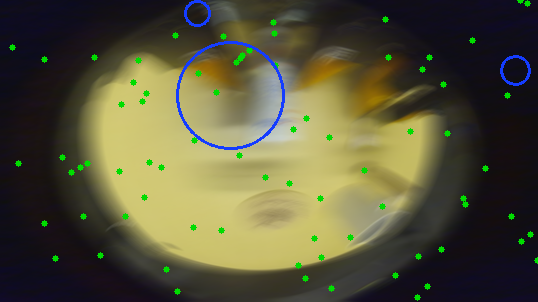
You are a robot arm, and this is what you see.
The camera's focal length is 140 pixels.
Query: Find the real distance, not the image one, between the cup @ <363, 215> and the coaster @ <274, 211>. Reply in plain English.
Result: Somewhere around 12.9 centimeters.
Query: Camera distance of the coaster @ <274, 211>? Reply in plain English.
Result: It's about 17.9 centimeters away.
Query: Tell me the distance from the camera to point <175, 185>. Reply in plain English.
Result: 15.8 centimeters from the camera.
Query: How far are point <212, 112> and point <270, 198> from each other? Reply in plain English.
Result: It's about 14.6 centimeters.
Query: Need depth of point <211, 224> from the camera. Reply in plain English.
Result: 18.2 centimeters, roughly.
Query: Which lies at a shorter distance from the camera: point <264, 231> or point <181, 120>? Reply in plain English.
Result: Point <181, 120> is in front.
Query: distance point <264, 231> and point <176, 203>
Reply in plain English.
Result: About 16.3 centimeters.
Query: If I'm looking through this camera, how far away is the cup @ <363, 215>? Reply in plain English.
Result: Close to 12.1 centimeters.
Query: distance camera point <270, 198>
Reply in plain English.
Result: It's about 17.3 centimeters away.
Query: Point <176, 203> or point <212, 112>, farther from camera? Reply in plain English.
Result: Point <176, 203>.
